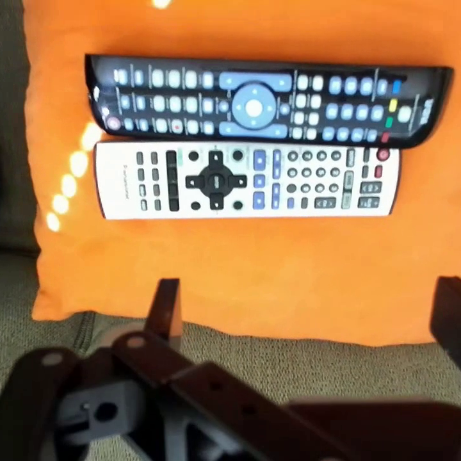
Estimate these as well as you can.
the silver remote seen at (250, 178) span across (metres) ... 0.05
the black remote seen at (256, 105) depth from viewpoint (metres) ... 0.28
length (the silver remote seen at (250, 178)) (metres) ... 0.20
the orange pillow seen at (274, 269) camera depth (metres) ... 0.35
